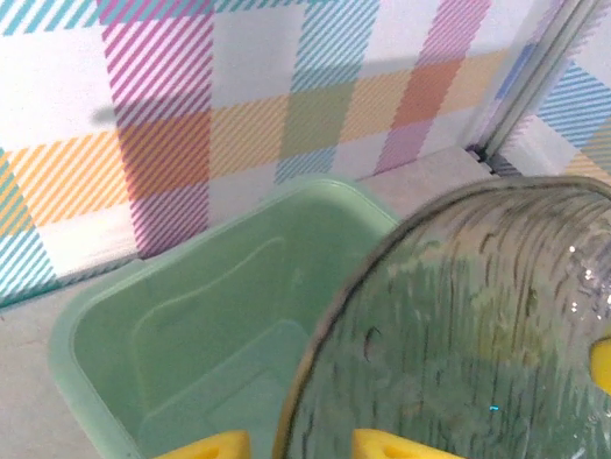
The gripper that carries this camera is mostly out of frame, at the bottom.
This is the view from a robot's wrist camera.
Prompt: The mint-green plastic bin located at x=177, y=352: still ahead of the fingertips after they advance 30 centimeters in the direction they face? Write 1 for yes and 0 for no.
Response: 0

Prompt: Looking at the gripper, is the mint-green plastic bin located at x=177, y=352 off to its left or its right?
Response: Left, no doubt.

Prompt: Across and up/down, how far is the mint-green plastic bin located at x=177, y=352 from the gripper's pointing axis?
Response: It's 9.8 centimeters left and 14.6 centimeters down in the gripper's frame.

